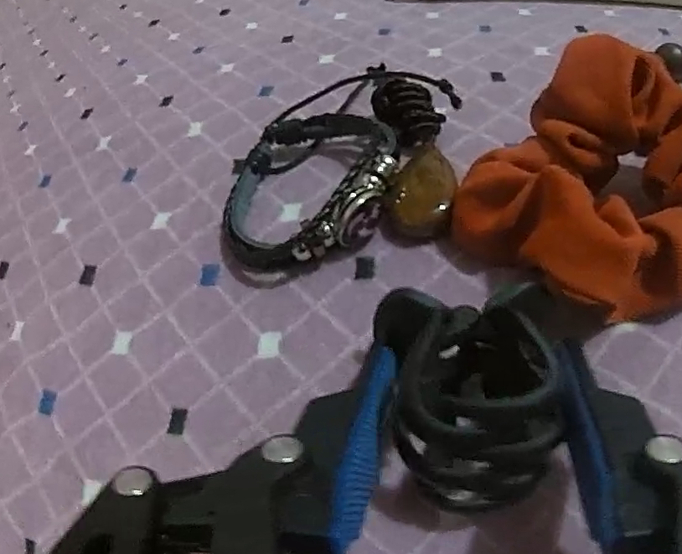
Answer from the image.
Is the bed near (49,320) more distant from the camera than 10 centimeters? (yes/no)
yes
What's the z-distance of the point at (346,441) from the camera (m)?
about 0.088 meters
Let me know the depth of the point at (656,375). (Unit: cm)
about 12.4 centimeters
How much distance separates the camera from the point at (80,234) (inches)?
about 7.7 inches
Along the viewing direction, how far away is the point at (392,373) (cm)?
about 11.3 centimeters
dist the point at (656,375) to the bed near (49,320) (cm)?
about 20.3 centimeters
